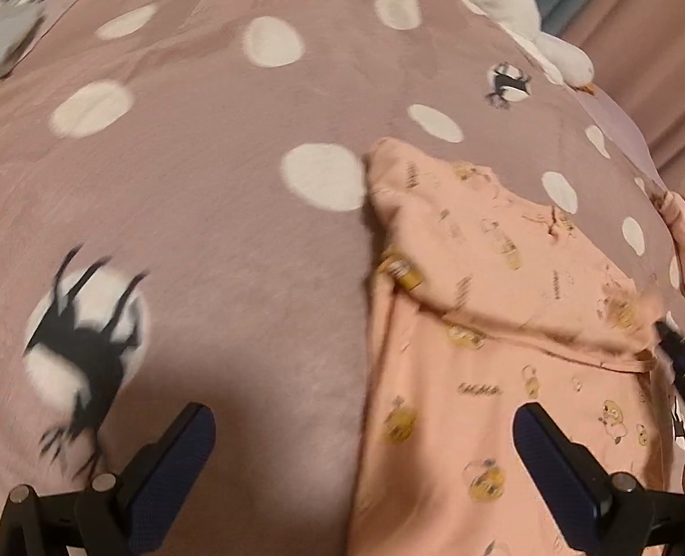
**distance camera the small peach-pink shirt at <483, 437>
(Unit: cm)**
about 18.1 cm

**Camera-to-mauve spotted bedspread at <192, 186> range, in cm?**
about 20.2 cm

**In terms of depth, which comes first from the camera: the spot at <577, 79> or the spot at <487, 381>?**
the spot at <487, 381>

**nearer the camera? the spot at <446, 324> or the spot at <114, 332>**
the spot at <114, 332>

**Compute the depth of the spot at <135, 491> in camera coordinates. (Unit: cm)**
about 6.0 cm

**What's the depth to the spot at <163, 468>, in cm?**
about 7.2 cm

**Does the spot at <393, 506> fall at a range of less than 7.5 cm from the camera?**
no

